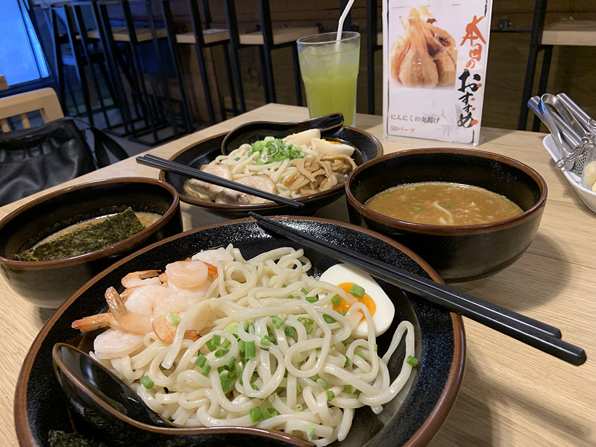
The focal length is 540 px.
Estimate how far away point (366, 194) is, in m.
0.42
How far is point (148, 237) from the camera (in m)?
0.39
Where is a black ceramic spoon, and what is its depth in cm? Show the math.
Pixel: (276, 130)
Edge pixels: (222, 142), (342, 117)
Apparent size = √((342 - 222)² + (142 - 117)²) = 123 px
Actual size ≈ 14.1 cm
Distance from the camera = focal length · actual size / apparent size = 540 · 14.1 / 123 = 61.9 cm
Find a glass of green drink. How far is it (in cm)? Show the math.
Pixel: (331, 73)
Edge pixels: (327, 33), (346, 124)
Apparent size = √((346 - 327)² + (124 - 33)²) = 93 px
Actual size ≈ 11.5 cm
Distance from the camera = focal length · actual size / apparent size = 540 · 11.5 / 93 = 66.8 cm
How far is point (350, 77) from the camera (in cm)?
66.6
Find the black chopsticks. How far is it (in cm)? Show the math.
Pixel: (442, 295)
Edge pixels: (251, 214), (585, 355)
Apparent size = √((585 - 251)² + (355 - 214)²) = 363 px
Actual size ≈ 20.3 cm
Distance from the camera = focal length · actual size / apparent size = 540 · 20.3 / 363 = 30.2 cm
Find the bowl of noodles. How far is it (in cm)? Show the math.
Pixel: (275, 170)
Edge pixels: (161, 179), (381, 154)
Apparent size = √((381 - 161)² + (179 - 154)²) = 221 px
Actual size ≈ 21.9 cm
Distance from the camera = focal length · actual size / apparent size = 540 · 21.9 / 221 = 53.5 cm
